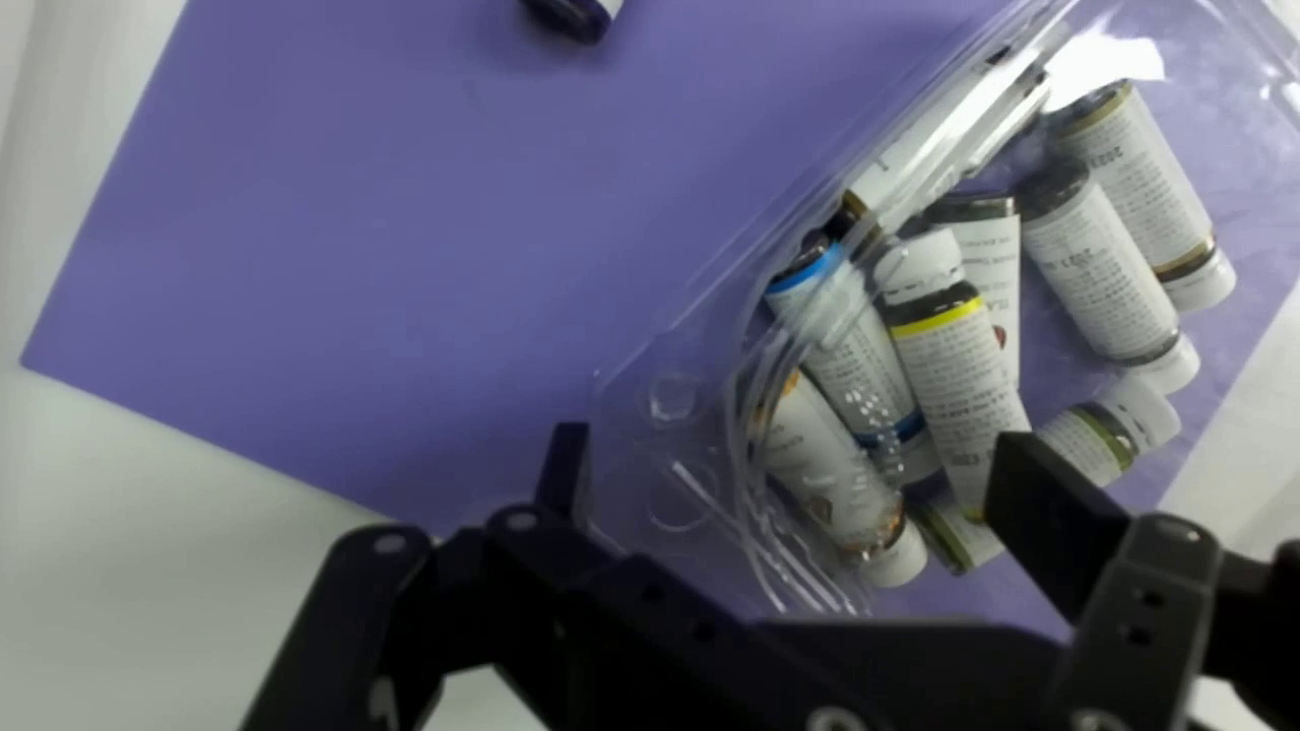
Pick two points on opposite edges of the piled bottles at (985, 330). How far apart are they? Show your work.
Real size: about 14.4 cm
Endpoints: (763, 462), (1199, 204)
Size in pixels = sqrt((1199 - 763)^2 + (462 - 204)^2) = 507 px
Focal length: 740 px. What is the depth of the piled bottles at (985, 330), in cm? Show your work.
Depth = focal length * real size / size in pixels = 740 * 14.4 / 507 = 21.0 cm
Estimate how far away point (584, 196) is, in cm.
19.7
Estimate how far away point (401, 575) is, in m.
0.101
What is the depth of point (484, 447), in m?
0.205
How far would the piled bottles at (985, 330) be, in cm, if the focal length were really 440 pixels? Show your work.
Depth = focal length * real size / size in pixels = 440 * 14.4 / 507 = 12.5 cm
